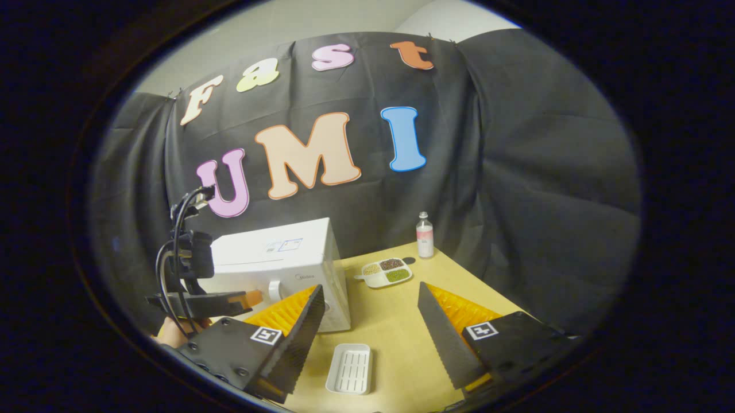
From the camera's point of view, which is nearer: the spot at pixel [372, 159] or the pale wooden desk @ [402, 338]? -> The pale wooden desk @ [402, 338]
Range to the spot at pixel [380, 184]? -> 71.7 centimetres
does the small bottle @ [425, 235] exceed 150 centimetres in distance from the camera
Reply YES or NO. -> NO
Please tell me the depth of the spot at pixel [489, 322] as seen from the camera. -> 6.3 centimetres
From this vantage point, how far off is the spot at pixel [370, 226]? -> 75.4 centimetres
